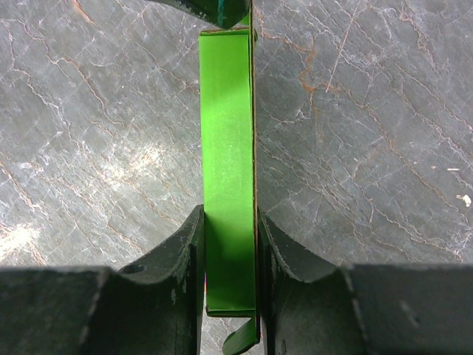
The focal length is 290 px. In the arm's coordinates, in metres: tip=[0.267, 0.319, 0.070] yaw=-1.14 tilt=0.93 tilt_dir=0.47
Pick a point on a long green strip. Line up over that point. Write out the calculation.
Long green strip: pixel (225, 58)
Spot straight below the gripper: (230, 213)
Gap right in the image ≈ 0.000 m
Gap up in the image ≈ 0.068 m
Image right, in the arm's axes = (cos(yaw), sin(yaw)) = (cos(-1.14), sin(-1.14)) = (0.418, -0.909)
Image up, in the arm's axes = (-sin(yaw), cos(yaw)) = (0.909, 0.418)
Move = gap right × image right + gap up × image up = 0.000 × (0.418, -0.909) + 0.068 × (0.909, 0.418) = (0.062, 0.028) m
Goal = tip + move = (0.267, 0.319) + (0.062, 0.028) = (0.329, 0.347) m
Length of the move = √(0.062² + 0.028²) = 0.068 m
Already lined up (within 0.02 m)? 0.068 ≥ 0.02, so no
